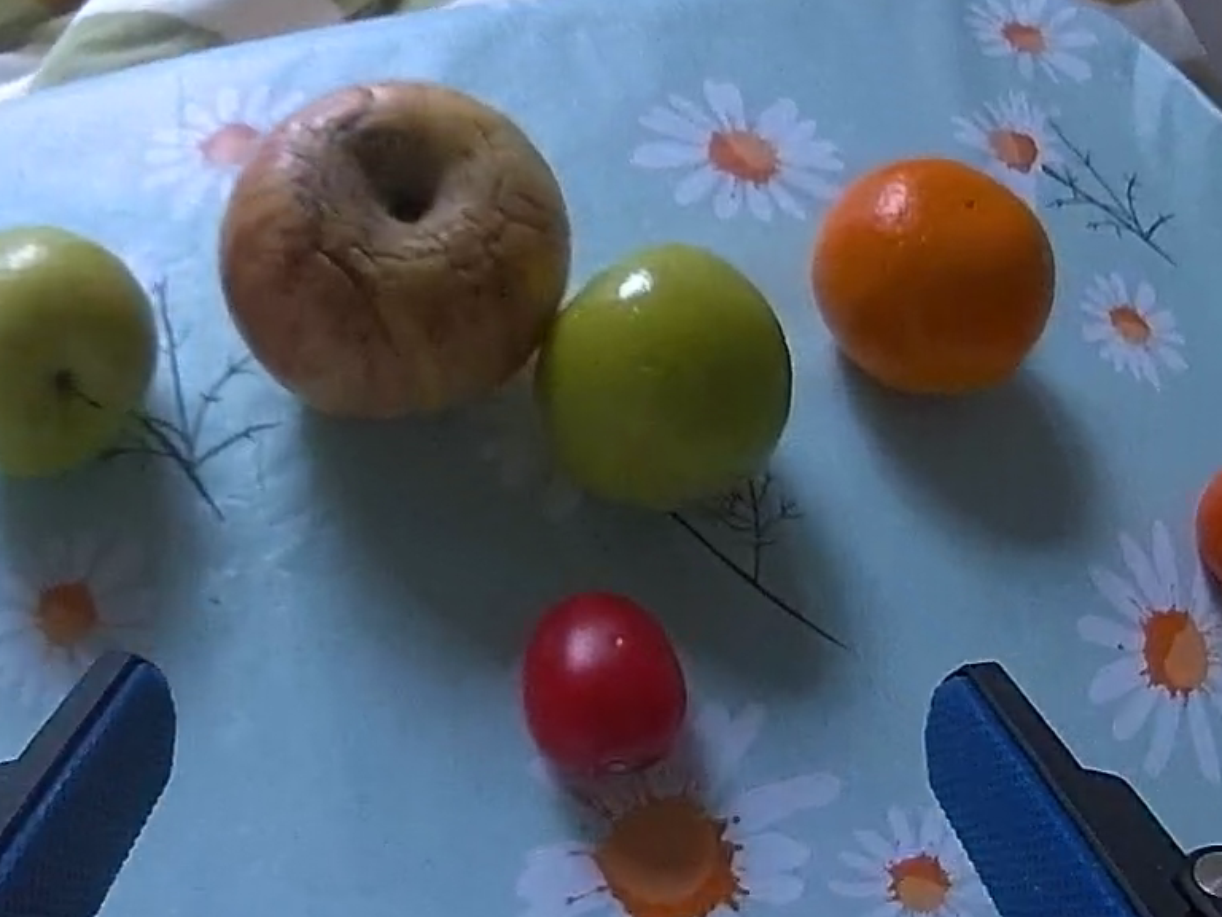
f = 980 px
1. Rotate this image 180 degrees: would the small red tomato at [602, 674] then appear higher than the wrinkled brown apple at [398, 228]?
yes
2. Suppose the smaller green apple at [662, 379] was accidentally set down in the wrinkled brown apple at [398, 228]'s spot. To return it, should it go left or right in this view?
right
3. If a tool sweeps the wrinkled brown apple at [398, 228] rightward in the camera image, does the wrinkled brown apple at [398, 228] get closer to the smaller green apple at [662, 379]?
yes
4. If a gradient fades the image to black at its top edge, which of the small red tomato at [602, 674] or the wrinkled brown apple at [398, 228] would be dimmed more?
the wrinkled brown apple
